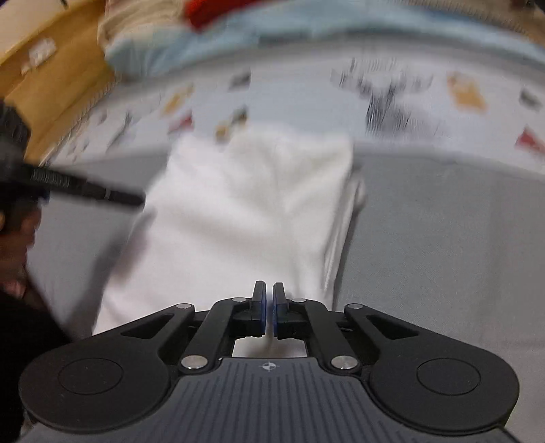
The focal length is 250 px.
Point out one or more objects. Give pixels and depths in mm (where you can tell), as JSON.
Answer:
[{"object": "pale blue blanket", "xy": [238, 44], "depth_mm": 642}, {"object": "red cloth", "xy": [211, 10]}]

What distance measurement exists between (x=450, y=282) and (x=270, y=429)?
20.3 centimetres

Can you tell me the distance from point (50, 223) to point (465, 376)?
0.730 meters

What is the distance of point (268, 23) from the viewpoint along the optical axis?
569mm

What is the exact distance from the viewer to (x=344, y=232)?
19.8 cm

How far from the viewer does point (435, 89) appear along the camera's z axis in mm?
304

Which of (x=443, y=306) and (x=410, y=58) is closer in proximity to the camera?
(x=443, y=306)

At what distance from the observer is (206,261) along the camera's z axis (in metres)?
0.189

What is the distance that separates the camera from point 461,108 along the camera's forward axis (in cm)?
26.9

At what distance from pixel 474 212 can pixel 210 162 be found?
0.269 metres

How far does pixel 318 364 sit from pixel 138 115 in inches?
28.44

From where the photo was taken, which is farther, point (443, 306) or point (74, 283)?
point (74, 283)

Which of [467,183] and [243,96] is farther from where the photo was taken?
[243,96]

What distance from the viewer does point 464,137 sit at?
0.242 meters

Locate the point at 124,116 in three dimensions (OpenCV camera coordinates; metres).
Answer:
(-0.444, -0.347, 0.631)

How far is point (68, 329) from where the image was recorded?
26.9cm

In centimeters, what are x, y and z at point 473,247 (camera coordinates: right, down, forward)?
(18.5, 1.6, 17.9)

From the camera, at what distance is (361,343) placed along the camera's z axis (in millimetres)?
73
